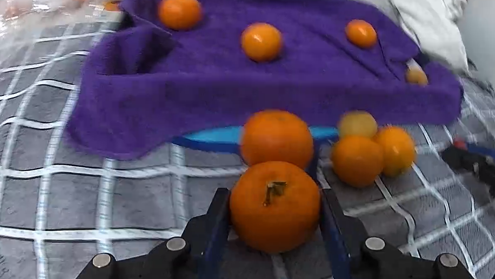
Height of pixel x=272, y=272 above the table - 0.0 cm
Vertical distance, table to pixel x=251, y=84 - 3.3 cm
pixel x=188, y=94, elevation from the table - 2.7 cm
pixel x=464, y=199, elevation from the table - 0.0 cm
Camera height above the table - 12.2 cm
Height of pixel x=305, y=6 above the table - 1.9 cm
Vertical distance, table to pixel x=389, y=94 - 2.9 cm
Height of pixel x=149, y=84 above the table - 3.4 cm
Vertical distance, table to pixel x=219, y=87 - 3.1 cm
